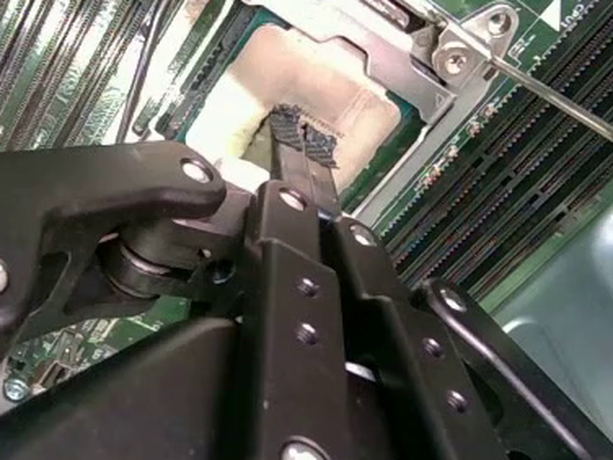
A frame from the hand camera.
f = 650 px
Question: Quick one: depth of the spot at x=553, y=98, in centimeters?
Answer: 13.5 centimeters.

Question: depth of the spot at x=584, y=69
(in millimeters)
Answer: 166 millimeters.

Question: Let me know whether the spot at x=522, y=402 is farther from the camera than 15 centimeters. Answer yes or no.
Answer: No.

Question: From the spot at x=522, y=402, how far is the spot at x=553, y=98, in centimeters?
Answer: 6.1 centimeters.

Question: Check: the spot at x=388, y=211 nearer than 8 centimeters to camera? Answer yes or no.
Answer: No.

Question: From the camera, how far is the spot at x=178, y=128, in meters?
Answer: 0.162 meters.

